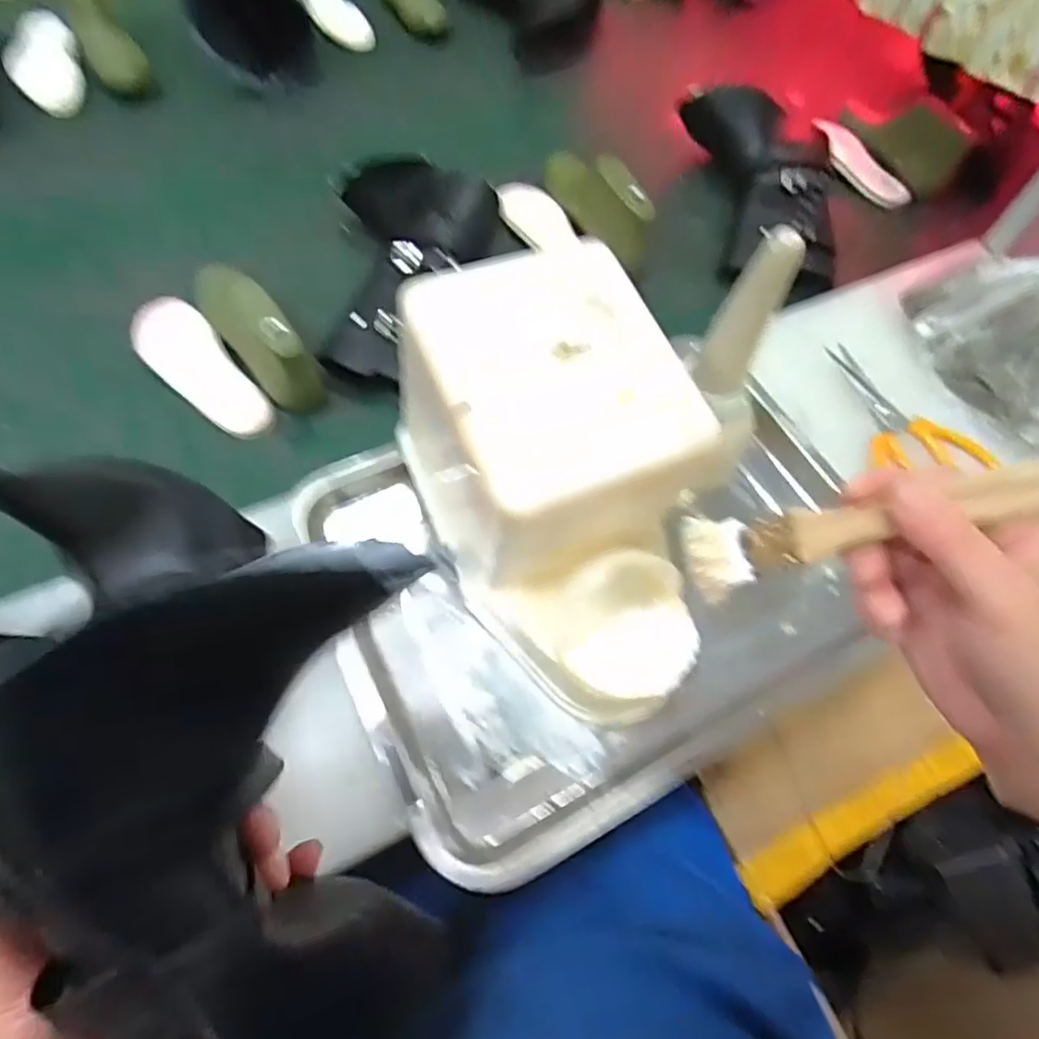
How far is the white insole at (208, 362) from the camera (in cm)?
57.7
